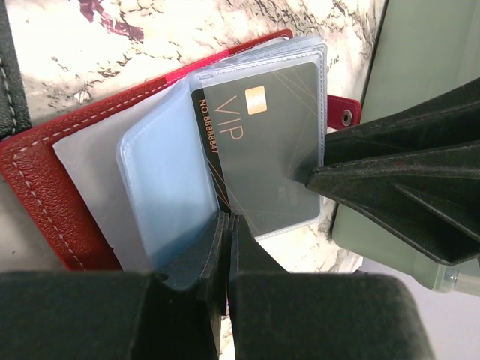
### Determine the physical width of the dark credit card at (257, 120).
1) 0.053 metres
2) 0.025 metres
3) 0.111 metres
1

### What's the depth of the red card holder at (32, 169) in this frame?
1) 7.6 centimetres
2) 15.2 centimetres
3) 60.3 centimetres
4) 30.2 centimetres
1

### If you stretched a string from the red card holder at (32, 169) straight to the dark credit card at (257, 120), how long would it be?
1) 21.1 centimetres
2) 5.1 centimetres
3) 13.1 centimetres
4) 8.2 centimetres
4

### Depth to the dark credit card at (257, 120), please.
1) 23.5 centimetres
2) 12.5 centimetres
2

